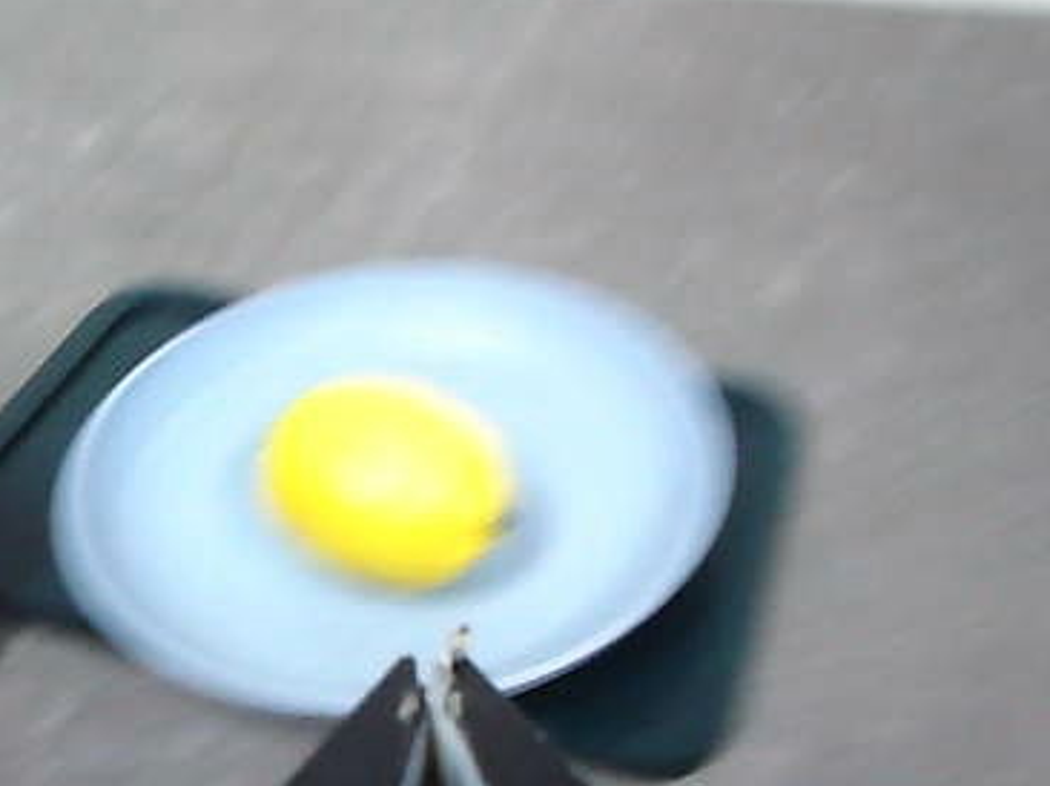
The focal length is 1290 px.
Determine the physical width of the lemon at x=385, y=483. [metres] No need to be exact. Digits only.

0.07

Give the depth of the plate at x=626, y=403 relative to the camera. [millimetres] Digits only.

422

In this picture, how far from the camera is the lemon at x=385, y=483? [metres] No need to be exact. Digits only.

0.35

